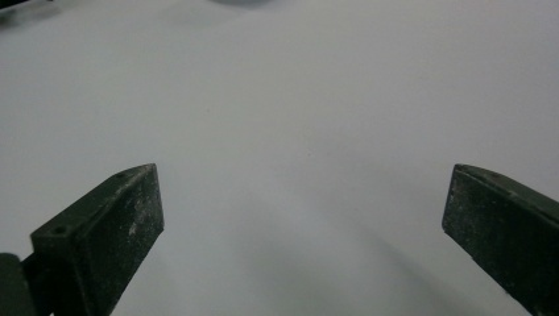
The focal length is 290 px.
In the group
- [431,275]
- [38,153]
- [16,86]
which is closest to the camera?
[431,275]

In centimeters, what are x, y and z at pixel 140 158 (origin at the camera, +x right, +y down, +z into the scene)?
(-9.1, 0.1, 18.8)

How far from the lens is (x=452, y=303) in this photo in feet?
0.344

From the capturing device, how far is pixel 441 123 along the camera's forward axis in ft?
0.542

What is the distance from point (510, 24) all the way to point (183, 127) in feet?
0.875

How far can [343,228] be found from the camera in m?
0.131

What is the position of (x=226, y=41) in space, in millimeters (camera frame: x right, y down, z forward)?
(-54, -119, 292)

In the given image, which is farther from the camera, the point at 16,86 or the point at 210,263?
the point at 16,86

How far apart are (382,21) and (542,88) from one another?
0.139 m

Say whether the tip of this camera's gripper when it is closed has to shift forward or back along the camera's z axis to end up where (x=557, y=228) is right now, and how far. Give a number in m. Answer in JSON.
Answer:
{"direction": "back", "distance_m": 0.053}

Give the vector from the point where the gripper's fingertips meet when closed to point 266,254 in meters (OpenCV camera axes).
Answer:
(-0.014, 0.037, 0.016)

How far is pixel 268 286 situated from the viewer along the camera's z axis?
0.119m

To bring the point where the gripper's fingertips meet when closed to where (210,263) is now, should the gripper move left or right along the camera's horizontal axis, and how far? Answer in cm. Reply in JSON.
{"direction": "left", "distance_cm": 4.0}

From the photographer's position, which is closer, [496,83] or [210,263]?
[210,263]

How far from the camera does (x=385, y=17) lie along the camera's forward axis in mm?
267

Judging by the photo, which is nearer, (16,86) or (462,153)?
(462,153)

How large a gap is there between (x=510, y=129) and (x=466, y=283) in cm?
9.6

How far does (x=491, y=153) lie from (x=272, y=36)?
8.39 inches

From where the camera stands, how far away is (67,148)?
0.690ft

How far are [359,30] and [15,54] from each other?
1.433 ft

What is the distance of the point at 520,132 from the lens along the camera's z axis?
0.499 feet

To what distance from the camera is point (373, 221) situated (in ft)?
0.430

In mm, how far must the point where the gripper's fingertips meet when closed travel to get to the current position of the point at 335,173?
46

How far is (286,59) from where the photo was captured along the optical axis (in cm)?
24.4

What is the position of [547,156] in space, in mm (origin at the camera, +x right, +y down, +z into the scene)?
(132, -1, 140)

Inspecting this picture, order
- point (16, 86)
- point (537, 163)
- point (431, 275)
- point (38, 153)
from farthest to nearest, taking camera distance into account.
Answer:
point (16, 86)
point (38, 153)
point (537, 163)
point (431, 275)

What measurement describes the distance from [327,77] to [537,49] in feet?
0.476
